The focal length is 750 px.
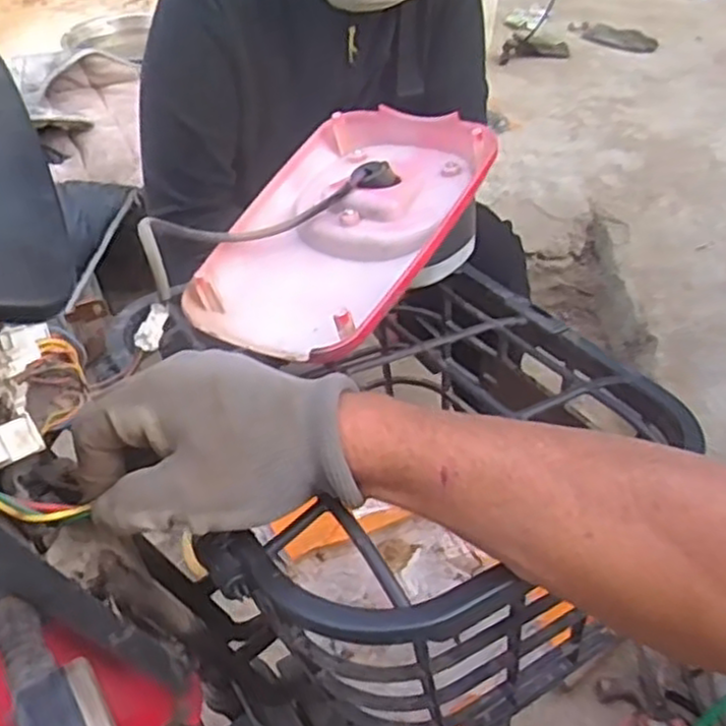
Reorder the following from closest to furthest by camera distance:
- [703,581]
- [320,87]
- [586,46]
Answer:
[703,581] → [320,87] → [586,46]

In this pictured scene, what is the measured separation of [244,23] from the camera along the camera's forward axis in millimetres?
894

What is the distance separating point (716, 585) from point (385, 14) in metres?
0.780

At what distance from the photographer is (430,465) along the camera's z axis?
1.058ft

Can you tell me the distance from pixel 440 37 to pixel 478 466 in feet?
2.557

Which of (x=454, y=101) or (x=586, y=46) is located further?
(x=586, y=46)

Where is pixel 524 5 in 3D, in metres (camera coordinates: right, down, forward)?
(0.563, -1.249, 2.605)

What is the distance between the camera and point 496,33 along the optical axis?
2377mm

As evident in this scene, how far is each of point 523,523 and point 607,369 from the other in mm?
202

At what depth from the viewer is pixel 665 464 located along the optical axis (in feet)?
1.042

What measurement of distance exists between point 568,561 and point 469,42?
2.684 feet

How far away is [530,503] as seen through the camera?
314mm

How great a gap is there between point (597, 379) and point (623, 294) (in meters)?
1.101

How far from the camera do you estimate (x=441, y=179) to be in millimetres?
526

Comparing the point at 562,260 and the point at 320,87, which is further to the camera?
the point at 562,260

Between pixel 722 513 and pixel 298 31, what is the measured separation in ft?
2.525

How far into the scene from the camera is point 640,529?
12.05 inches

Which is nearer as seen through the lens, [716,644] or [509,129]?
[716,644]

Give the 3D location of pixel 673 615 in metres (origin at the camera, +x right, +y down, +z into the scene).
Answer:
(0.129, 0.105, 0.310)

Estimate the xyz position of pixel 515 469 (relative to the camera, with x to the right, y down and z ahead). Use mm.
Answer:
(64, 45, 313)

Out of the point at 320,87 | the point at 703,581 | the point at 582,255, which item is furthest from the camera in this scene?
the point at 582,255

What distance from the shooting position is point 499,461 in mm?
314

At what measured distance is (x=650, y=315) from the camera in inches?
57.65
